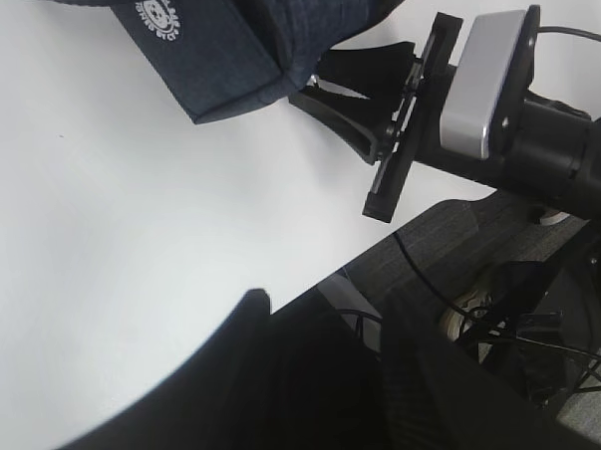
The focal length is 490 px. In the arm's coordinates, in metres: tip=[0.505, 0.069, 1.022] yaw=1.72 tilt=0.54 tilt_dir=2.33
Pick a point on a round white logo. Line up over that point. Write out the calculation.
Round white logo: pixel (157, 14)
Where the gripper would land: (166, 216)
Gap right in the picture ≈ -0.013 m
Gap up in the picture ≈ 0.119 m
Picture right, in the arm's axes = (cos(yaw), sin(yaw)) = (cos(1.72), sin(1.72)) = (-0.149, 0.989)
Picture up, in the arm's axes = (-sin(yaw), cos(yaw)) = (-0.989, -0.149)
Move = gap right × picture right + gap up × picture up = -0.013 × (-0.149, 0.989) + 0.119 × (-0.989, -0.149) = (-0.116, -0.031) m
New position = tip + move = (0.505, 0.069) + (-0.116, -0.031) = (0.389, 0.038) m
Length of the move = √((-0.116)² + (-0.031)²) = 0.120 m
Lined up before the move (within 0.02 m)? 0.120 ≥ 0.02, so no
